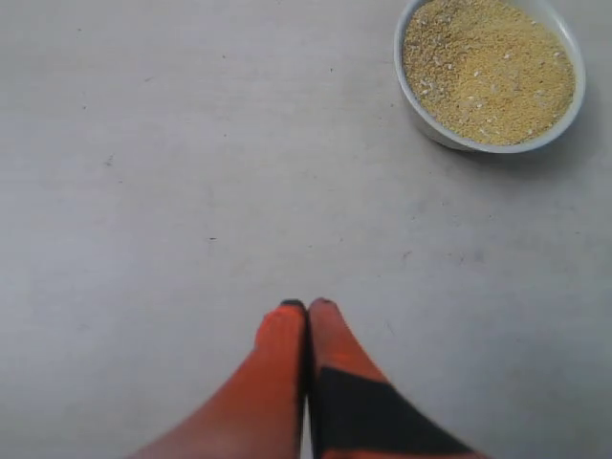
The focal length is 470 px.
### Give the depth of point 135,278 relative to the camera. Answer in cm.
about 29.7 centimetres

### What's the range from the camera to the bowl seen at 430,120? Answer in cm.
about 28.6 centimetres

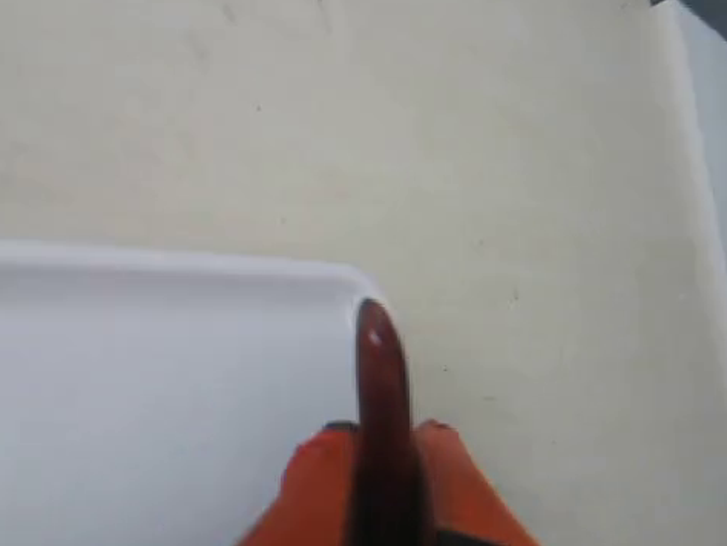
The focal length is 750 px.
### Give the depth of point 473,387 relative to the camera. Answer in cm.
about 34.6 centimetres

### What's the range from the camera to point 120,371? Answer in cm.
about 22.5 centimetres

